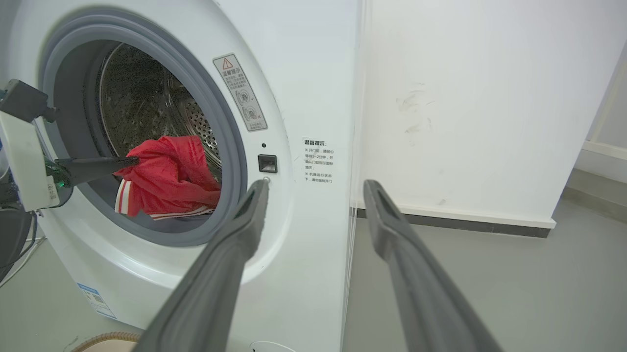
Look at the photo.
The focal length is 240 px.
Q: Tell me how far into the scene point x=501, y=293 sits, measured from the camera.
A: 25.8 in.
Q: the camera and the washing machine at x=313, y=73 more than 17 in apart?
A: No.
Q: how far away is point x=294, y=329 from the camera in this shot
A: 15.5 in.
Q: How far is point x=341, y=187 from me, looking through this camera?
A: 10.1 in.
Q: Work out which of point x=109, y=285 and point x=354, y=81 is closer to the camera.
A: Point x=354, y=81.
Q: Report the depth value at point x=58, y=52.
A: 11.5 in.
